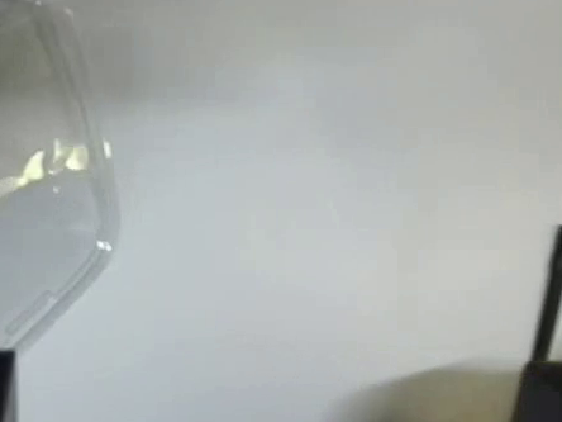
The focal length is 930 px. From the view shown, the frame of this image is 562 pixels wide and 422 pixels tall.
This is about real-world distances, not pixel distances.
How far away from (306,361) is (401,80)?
183mm

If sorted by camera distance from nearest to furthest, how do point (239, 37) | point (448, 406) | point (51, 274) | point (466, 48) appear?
point (51, 274)
point (239, 37)
point (466, 48)
point (448, 406)

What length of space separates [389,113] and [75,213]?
250 millimetres

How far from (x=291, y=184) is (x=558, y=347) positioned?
0.411m

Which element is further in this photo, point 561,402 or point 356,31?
point 356,31

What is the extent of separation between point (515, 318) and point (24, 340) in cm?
48.3

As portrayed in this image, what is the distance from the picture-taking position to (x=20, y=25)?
37.6 centimetres

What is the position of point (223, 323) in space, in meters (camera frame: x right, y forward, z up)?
(-0.031, 0.502, -0.061)

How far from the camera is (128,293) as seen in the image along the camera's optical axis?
1.459 ft

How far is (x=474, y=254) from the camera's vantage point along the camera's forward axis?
70.8 centimetres

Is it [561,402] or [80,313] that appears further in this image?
[80,313]

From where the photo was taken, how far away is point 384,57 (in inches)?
23.07

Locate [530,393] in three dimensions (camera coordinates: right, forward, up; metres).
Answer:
(0.041, 0.164, -0.031)

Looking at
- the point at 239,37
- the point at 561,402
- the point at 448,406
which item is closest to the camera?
the point at 561,402

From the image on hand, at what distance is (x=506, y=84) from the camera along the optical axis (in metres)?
0.710

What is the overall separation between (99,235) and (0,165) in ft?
0.217

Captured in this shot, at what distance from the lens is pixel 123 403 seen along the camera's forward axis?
1.479ft

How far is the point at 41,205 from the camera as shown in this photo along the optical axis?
0.394m

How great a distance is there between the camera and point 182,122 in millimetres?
458

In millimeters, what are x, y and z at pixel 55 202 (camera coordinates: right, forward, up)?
(-99, 400, 4)

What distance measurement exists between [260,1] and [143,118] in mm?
98

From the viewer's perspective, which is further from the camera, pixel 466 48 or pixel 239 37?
pixel 466 48

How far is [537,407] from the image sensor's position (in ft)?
0.530
